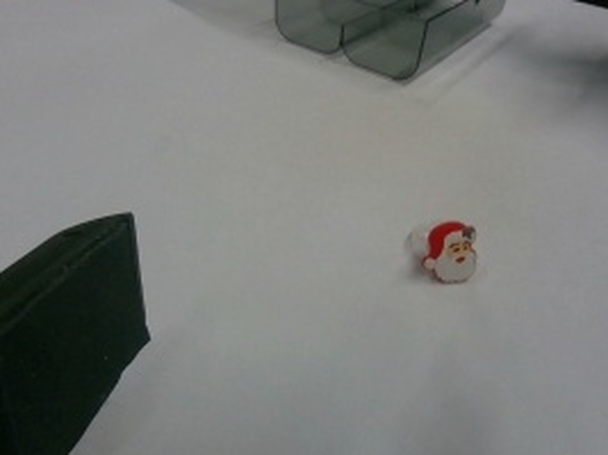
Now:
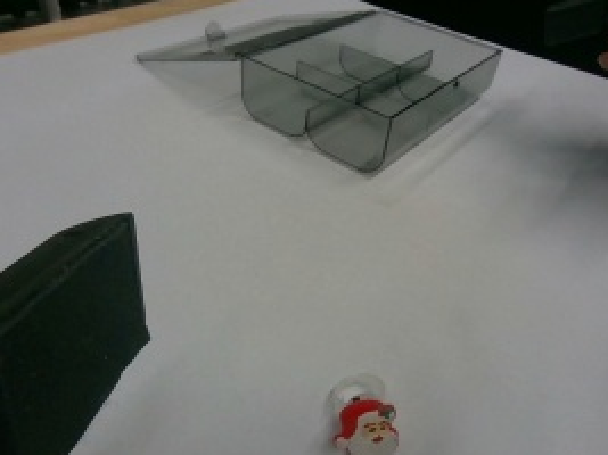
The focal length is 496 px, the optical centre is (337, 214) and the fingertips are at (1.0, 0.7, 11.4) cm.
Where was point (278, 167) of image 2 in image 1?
[319, 78]
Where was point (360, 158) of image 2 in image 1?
[395, 67]
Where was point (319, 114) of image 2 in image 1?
[352, 31]
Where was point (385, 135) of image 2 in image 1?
[420, 41]
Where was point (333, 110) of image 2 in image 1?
[363, 30]
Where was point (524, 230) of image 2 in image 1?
[550, 124]
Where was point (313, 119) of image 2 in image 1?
[347, 34]
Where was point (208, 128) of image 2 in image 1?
[244, 49]
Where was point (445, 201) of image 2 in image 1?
[476, 102]
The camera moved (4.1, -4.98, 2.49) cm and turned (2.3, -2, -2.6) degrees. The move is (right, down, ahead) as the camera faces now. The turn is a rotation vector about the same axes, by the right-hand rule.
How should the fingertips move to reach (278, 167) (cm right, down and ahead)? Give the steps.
Match in image 1: (319, 78)
Lens distortion: small
With the camera's turn undone = (319, 78) rotated by (-2.3, 2, 2.6) degrees = (342, 99)
Parallax in y = 99 - 167 = -68 px
Pixels from centre = 99 - 214 = -115 px
Depth = (focal length * move down - pixels from centre * move ahead) / parallax = (496 * (-4.98) - (-115) * 2.49) / (-68) = (-2470.08 - (-286.35)) / (-68) = -2183.73 / (-68) = 32.1 cm
Right of the camera = (x - centre x) * depth / focal length = (278 - 337) * 32.1 / 496 = -3.8 cm
Down from the camera = (y - centre y) * depth / focal length = (167 - 214) * 32.1 / 496 = -3.0 cm
Offset = (right, down, depth) - fingertips = (-3.8, -3.0, 32.1) - (1.0, 0.7, 11.4) = (-4.8, -3.7, 20.7) cm
Would the fingertips close on that exact spot? no
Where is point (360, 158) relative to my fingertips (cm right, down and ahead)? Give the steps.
Match in image 1: (395, 67)
Lens distortion: small
With the camera's turn undone = (395, 67) rotated by (-2.3, 2, 2.6) degrees = (418, 91)
Parallax in y = 91 - 158 = -67 px
Pixels from centre = 91 - 214 = -123 px
Depth = (focal length * move down - pixels from centre * move ahead) / parallax = (496 * (-4.98) - (-123) * 2.49) / (-67) = (-2470.08 - (-306.27)) / (-67) = -2163.81 / (-67) = 32.3 cm
Right of the camera = (x - centre x) * depth / focal length = (360 - 337) * 32.3 / 496 = 1.5 cm
Down from the camera = (y - centre y) * depth / focal length = (158 - 214) * 32.3 / 496 = -3.6 cm
Offset = (right, down, depth) - fingertips = (1.5, -3.6, 32.3) - (1.0, 0.7, 11.4) = (0.5, -4.3, 20.9) cm
Would the fingertips close on that exact spot? no
